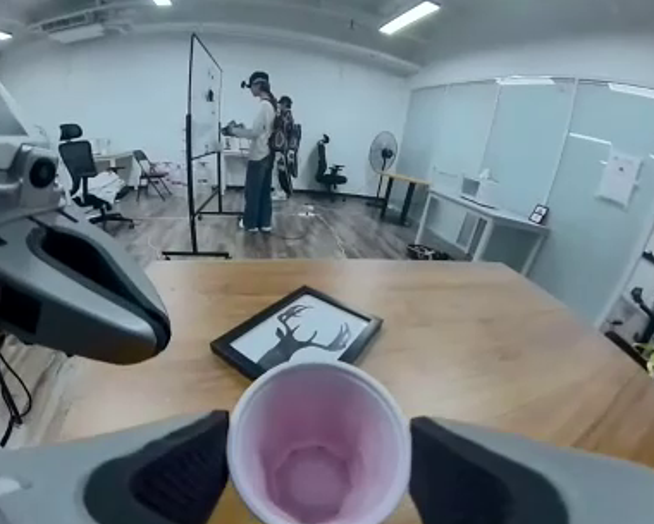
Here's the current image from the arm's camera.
<question>The spot at pixel (109, 319) is how far from the spot at pixel (283, 438), in millimetres? Answer in a sentence.</question>
<answer>The 3D distance between the spot at pixel (283, 438) and the spot at pixel (109, 319) comes to 94mm.</answer>
<question>The spot at pixel (472, 269) and the spot at pixel (360, 190): how much farther off is the second one, in millimetres? Answer in a sentence.</question>
<answer>The front-to-back separation from the spot at pixel (472, 269) back to the spot at pixel (360, 190) is 4620mm.</answer>
<question>At what distance from the camera does the spot at pixel (109, 319) appear, in millimetres? Answer in a sentence.</question>
<answer>The z-distance from the camera to the spot at pixel (109, 319) is 91mm.</answer>
<question>If you measured from the camera, would the spot at pixel (396, 121) or the spot at pixel (129, 423) be closer? Answer in a sentence.</question>
<answer>Between the spot at pixel (396, 121) and the spot at pixel (129, 423), the one more in the foreground is the spot at pixel (129, 423).</answer>
